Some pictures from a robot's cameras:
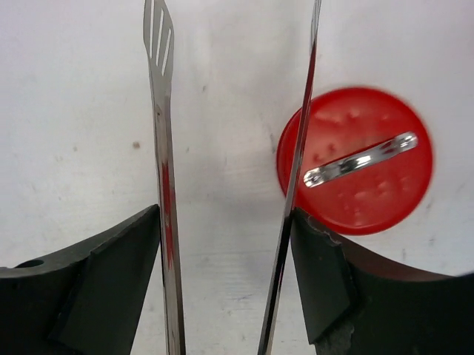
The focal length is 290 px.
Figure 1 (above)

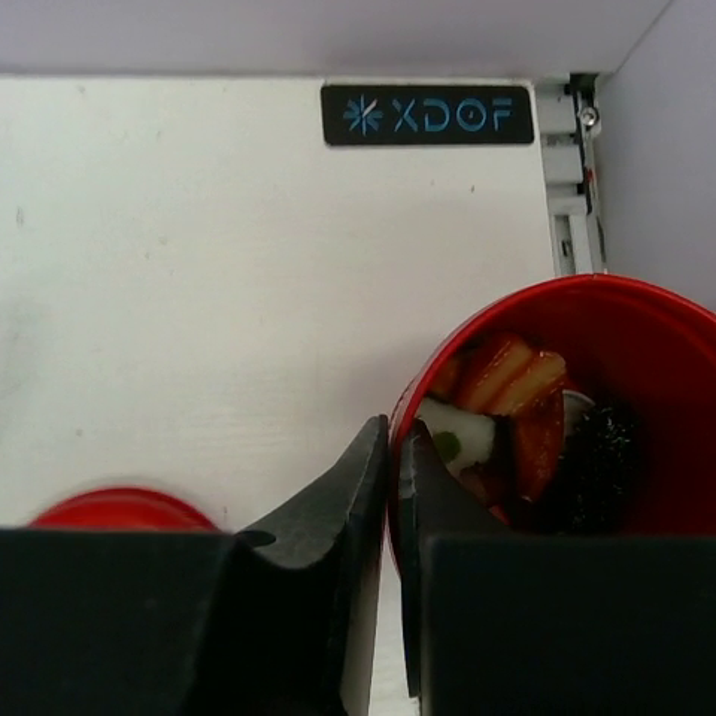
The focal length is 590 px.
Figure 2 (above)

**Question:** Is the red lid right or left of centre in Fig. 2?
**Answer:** left

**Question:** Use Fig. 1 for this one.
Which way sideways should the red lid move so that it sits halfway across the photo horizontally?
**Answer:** left

